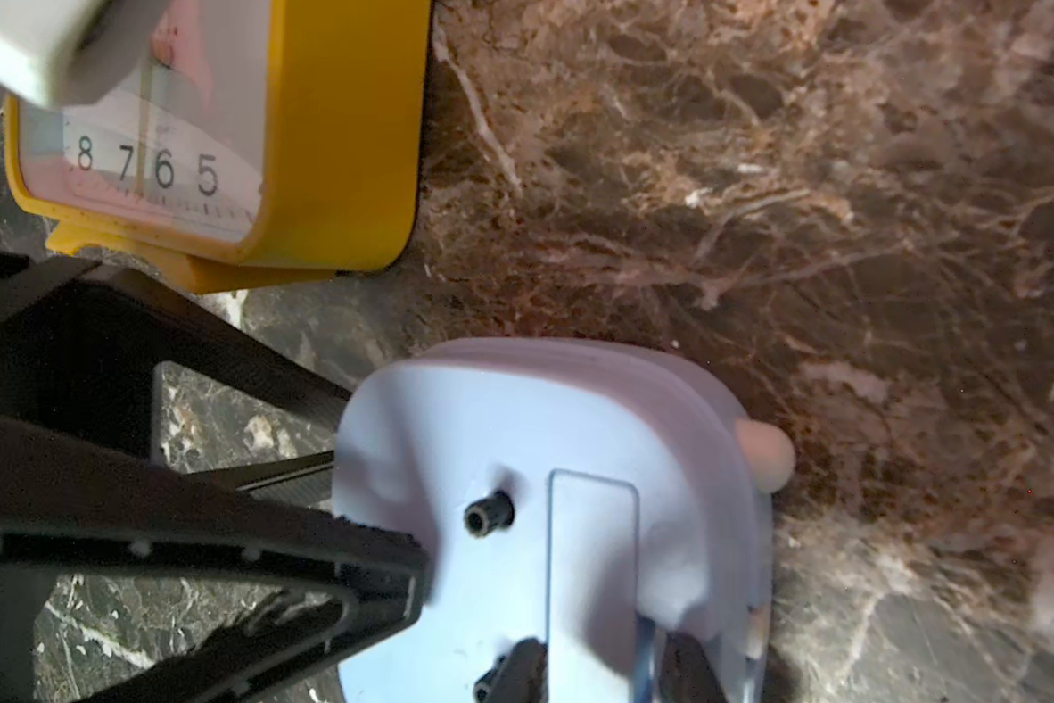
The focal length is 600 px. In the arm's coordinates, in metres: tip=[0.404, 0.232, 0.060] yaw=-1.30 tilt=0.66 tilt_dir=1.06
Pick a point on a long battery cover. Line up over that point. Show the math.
Long battery cover: pixel (588, 607)
Where the gripper would land: (616, 649)
Offset right in the image ≈ -0.005 m
Offset up in the image ≈ 0.005 m
Image right, in the arm's axes = (cos(yaw), sin(yaw)) = (cos(-1.30), sin(-1.30)) = (0.267, -0.964)
Image up, in the arm's axes = (-sin(yaw), cos(yaw)) = (0.964, 0.267)
Move = offset right * image right + offset up * image up = -0.005 * (0.267, -0.964) + 0.005 * (0.964, 0.267) = (0.003, 0.006) m
Goal = tip + move = (0.404, 0.232) + (0.003, 0.006) = (0.407, 0.238) m
Distance to move = sqrt(0.003^2 + 0.006^2) = 0.007 m
Already lined up (within 0.02 m)? 0.007 < 0.02, so yes
